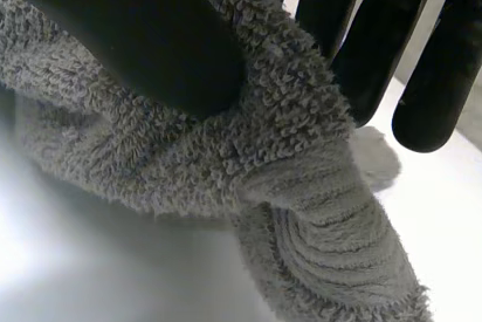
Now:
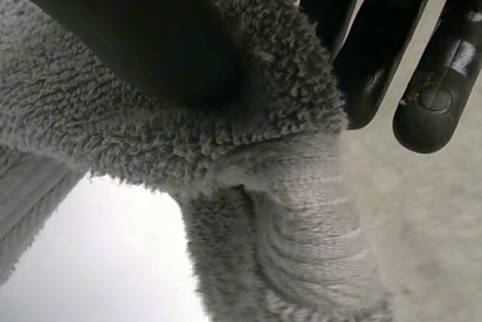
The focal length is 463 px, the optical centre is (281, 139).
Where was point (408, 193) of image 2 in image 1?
out of view
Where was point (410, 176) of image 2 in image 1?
out of view
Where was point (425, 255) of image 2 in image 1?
out of view
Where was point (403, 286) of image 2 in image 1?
out of view
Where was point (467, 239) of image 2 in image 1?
out of view
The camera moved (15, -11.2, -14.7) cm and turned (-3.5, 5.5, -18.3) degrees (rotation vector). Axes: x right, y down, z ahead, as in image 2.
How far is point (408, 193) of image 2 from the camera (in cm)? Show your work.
Match in image 1: out of view, so can't triangulate
Depth ≈ 72.2 cm
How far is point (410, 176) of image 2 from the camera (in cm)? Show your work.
Match in image 1: out of view, so can't triangulate
Depth ≈ 72.1 cm
